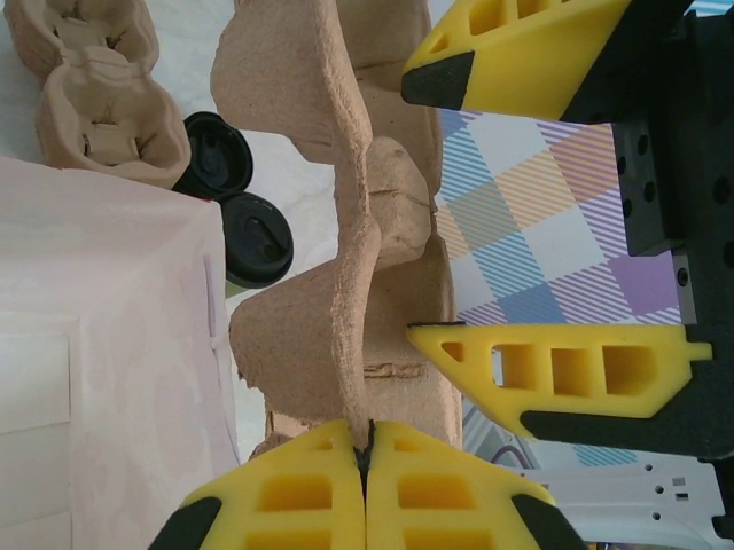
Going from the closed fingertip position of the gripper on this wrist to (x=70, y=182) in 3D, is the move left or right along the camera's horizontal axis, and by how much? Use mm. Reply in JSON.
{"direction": "left", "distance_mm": 103}

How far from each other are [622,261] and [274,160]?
0.490 metres

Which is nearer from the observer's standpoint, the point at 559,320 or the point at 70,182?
the point at 70,182

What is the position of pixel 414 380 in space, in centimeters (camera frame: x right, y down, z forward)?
(1.8, 3.5, 15.1)

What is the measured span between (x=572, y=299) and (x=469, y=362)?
0.624m

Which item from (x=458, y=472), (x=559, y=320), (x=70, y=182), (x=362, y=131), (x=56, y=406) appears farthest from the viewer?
(x=559, y=320)

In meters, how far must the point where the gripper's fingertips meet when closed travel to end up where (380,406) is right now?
0.052

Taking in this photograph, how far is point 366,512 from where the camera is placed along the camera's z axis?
0.195ft

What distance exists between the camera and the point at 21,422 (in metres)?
0.329

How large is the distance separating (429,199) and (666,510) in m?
0.337

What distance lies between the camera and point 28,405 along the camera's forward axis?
0.336 m

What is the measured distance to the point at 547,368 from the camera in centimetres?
10.4

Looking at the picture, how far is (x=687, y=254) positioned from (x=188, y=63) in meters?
0.586

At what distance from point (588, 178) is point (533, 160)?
0.250 feet

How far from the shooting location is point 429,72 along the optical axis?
0.436ft

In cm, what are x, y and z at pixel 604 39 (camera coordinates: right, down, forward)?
(6.8, -6.6, 12.4)

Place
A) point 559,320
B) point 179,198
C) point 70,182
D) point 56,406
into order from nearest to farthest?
point 70,182, point 179,198, point 56,406, point 559,320

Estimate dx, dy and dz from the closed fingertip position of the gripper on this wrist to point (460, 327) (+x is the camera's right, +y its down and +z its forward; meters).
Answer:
(0.024, -0.022, 0.021)

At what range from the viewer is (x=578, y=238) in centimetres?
63.1

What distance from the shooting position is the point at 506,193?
0.668 m

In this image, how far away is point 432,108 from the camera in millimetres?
149

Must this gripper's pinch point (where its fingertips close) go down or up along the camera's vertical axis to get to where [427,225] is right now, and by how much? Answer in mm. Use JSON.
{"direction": "up", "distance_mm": 50}

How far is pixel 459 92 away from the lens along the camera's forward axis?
142mm

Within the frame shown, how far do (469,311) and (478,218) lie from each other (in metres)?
0.163

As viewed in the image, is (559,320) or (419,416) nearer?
(419,416)

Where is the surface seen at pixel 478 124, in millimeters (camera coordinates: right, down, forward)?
(173, -223, 657)

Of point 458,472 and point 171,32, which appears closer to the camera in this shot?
point 458,472
